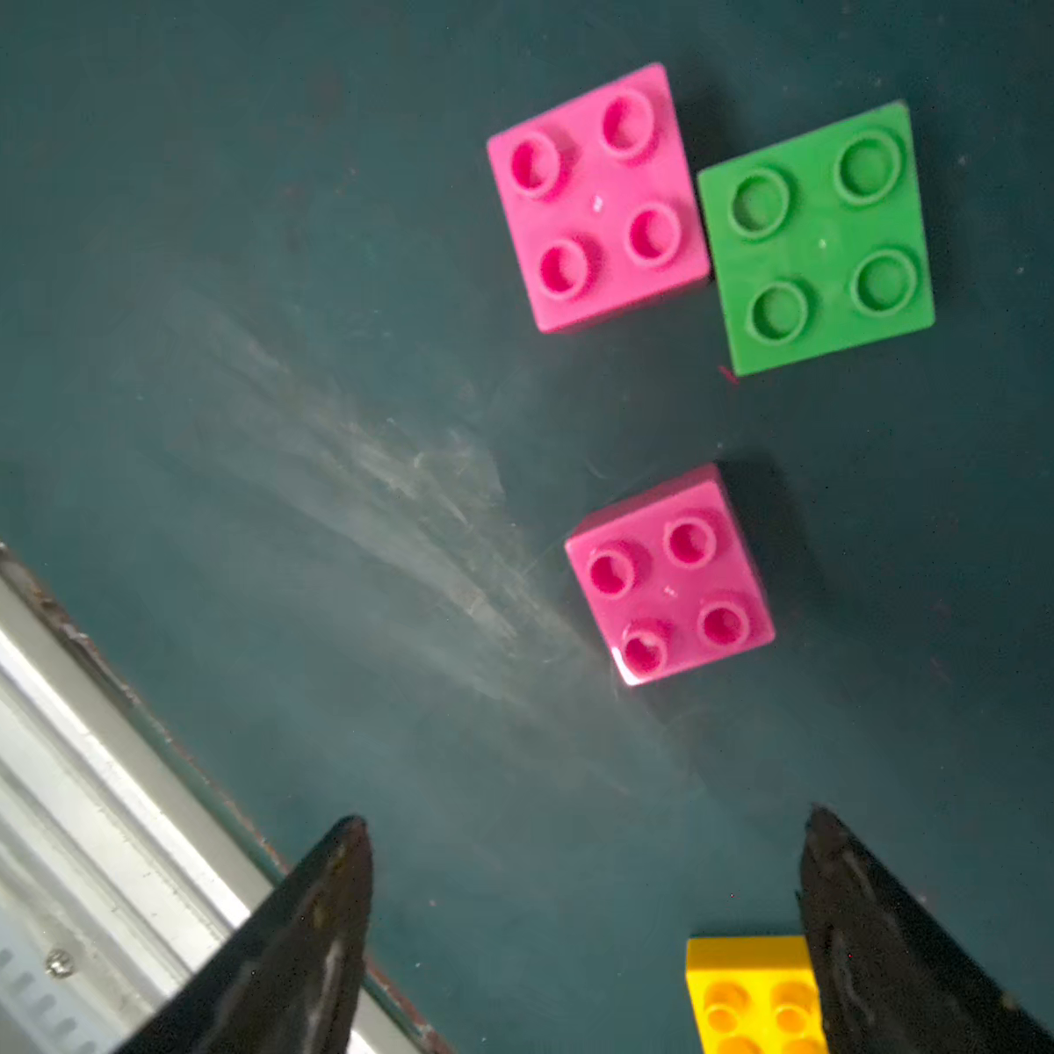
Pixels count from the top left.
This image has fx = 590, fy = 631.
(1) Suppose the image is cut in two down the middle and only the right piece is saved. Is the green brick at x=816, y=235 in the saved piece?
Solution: Yes.
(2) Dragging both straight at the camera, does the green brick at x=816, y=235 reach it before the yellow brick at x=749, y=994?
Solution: Yes.
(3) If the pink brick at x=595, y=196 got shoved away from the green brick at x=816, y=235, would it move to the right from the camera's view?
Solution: No.
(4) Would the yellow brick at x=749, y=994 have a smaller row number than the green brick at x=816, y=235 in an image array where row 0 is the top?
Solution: No.
